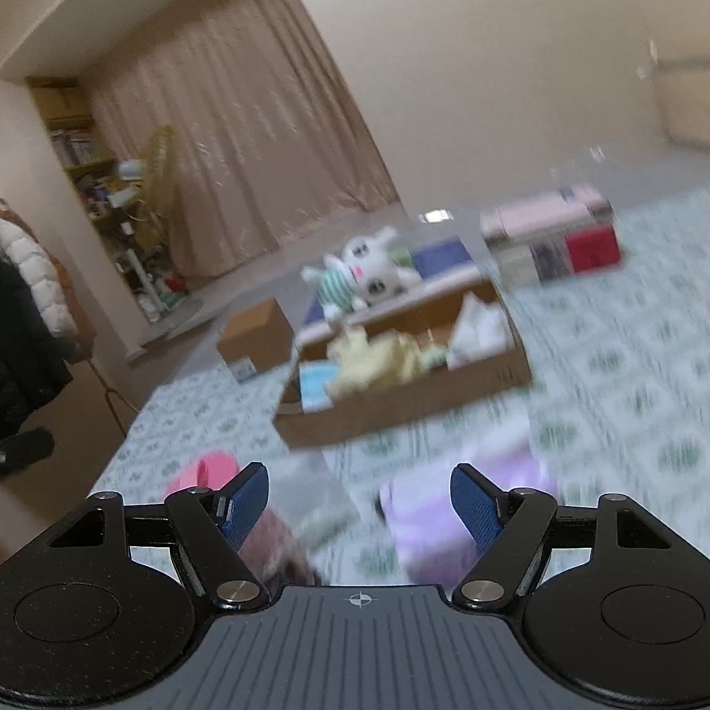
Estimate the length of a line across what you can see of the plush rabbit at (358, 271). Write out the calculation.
Physical span ~ 11.6 cm
Opposite edges: (345, 246), (375, 303)
Span in pixels = sqrt((375 - 345)**2 + (303 - 246)**2) = 64 px
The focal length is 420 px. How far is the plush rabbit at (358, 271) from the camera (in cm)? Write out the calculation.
Depth = focal length * physical span / span in pixels = 420 * 11.6 / 64 = 76.1 cm
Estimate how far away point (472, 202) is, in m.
1.313
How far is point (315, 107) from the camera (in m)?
1.853
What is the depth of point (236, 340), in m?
0.812
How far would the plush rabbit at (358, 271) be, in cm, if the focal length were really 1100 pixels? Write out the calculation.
Depth = focal length * physical span / span in pixels = 1100 * 11.6 / 64 = 199.4 cm
